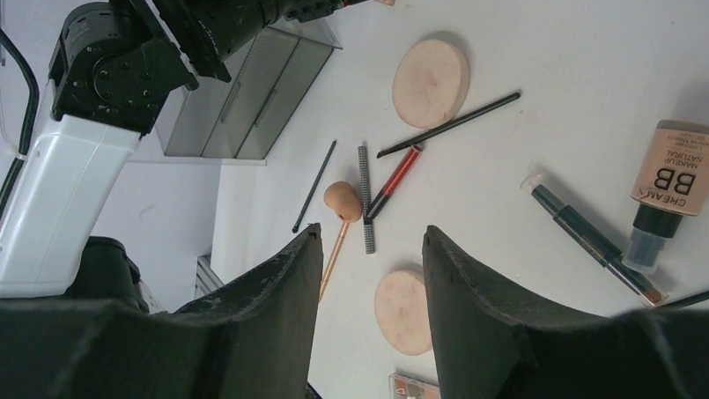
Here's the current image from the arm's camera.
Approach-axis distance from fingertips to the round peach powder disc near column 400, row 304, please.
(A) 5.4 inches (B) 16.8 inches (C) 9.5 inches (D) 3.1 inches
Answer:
(D)
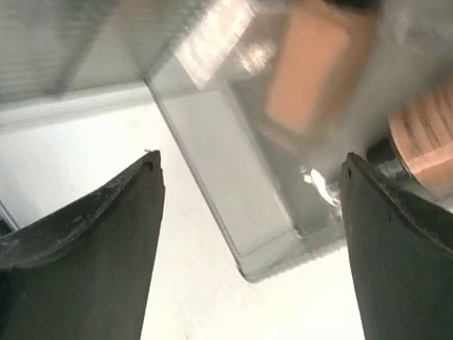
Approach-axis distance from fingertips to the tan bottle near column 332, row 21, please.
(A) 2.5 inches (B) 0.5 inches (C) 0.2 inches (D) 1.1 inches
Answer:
(A)
